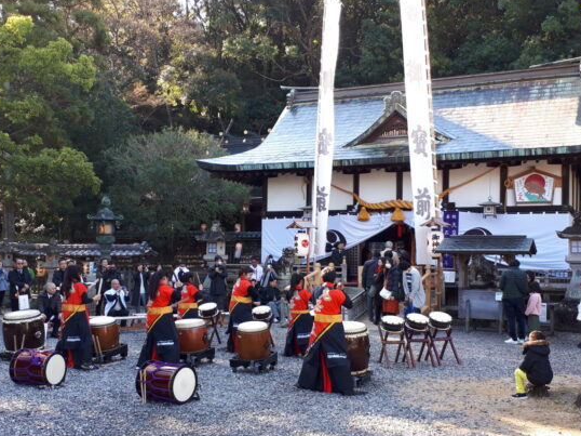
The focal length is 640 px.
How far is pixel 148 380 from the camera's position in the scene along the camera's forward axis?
708cm

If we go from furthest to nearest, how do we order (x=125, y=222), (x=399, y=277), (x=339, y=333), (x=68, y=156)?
(x=125, y=222)
(x=68, y=156)
(x=399, y=277)
(x=339, y=333)

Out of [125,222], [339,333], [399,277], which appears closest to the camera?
[339,333]

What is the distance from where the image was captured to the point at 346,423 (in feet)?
21.1

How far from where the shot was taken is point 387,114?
64.5 ft

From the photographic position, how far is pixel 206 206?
2213cm

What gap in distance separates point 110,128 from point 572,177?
17.5 m

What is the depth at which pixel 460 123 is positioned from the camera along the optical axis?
20.1m

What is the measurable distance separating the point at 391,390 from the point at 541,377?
1.79 m

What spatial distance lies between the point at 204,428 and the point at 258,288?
7084 millimetres

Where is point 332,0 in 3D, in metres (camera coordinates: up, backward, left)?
(5.88, -17.38, -1.13)

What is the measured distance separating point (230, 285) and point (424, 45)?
8474 millimetres

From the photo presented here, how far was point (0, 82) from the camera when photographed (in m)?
17.8

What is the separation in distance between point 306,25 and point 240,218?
13.2m

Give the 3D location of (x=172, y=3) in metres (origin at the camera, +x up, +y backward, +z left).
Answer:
(11.82, -35.46, 6.54)

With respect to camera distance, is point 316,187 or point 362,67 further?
point 362,67

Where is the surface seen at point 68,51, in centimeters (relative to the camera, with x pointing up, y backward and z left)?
(483, -1861, 645)

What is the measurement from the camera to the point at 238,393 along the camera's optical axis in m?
7.73

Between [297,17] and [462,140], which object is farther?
[297,17]

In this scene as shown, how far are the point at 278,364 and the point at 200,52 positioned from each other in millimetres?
26035

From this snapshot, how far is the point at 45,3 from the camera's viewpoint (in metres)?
23.9

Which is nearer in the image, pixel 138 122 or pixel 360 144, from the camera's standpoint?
pixel 360 144

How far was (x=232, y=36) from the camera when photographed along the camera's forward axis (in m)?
33.8
